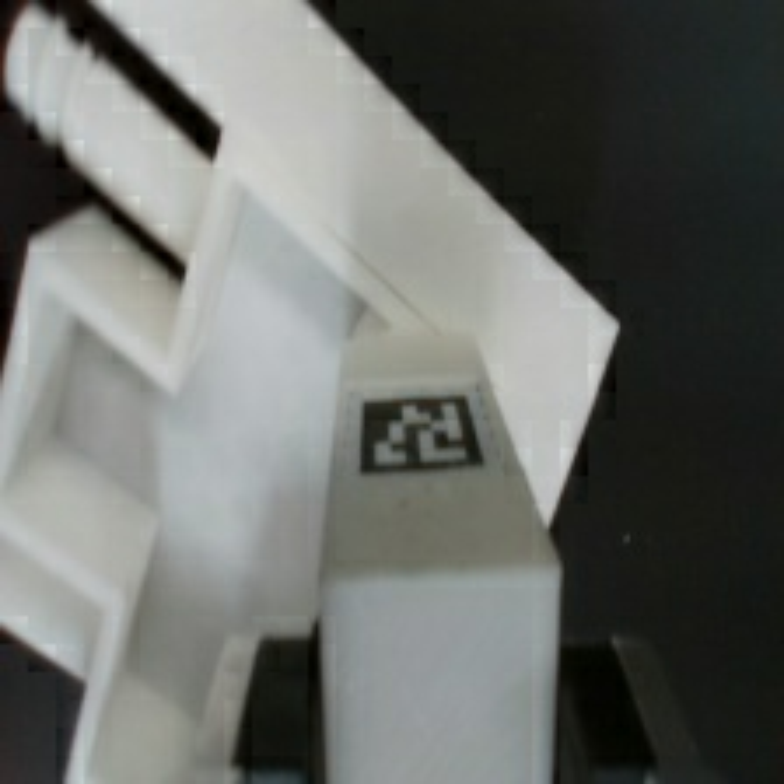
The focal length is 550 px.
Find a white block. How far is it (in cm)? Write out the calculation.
Pixel: (442, 579)
Opposite edges: (323, 560), (558, 560)
Size in pixels = 558 - 323 = 235 px
Physical size: about 2.9 cm
Depth = focal length * physical size / size in pixels = 550 * 2.9 / 235 = 6.8 cm
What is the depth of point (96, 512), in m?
0.147
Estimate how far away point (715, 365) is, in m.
0.164
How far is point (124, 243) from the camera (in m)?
0.145
